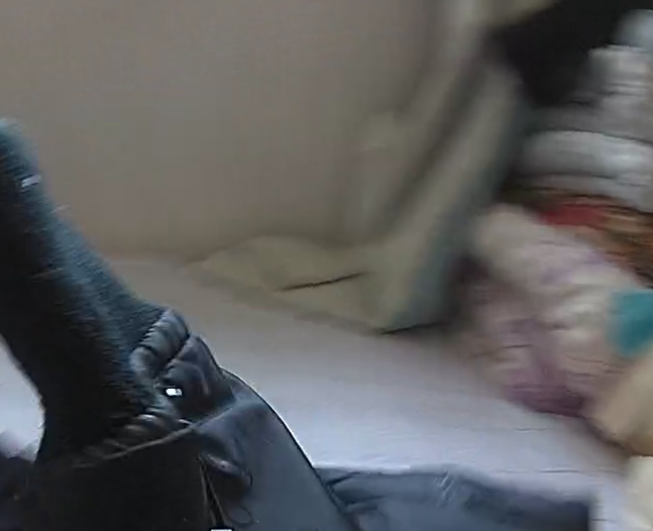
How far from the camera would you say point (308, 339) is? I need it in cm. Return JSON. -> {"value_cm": 73.0}
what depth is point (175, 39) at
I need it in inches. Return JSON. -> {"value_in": 32.7}
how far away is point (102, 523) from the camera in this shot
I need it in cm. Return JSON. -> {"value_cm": 7.4}
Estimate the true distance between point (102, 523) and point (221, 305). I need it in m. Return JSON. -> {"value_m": 0.728}
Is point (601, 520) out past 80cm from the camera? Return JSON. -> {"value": false}
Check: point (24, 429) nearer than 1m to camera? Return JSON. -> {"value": true}
